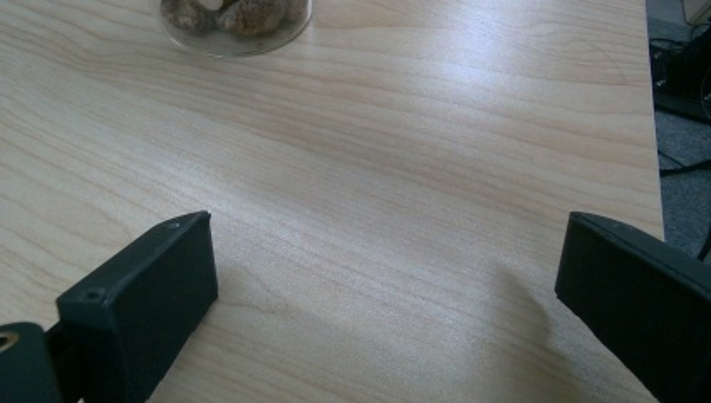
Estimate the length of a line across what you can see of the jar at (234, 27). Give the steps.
Real size ≈ 5.4 cm
Endpoints: (163, 27), (304, 27)
Size in pixels = 304 - 163 = 141 px
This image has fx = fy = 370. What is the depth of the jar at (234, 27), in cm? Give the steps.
Distance = focal length × real size / size in pixels = 370 × 5.4 / 141 = 14.2 cm
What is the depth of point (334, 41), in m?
0.149
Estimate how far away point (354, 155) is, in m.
0.121
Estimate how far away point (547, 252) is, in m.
0.109
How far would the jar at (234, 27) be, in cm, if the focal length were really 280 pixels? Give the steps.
Distance = focal length × real size / size in pixels = 280 × 5.4 / 141 = 10.7 cm
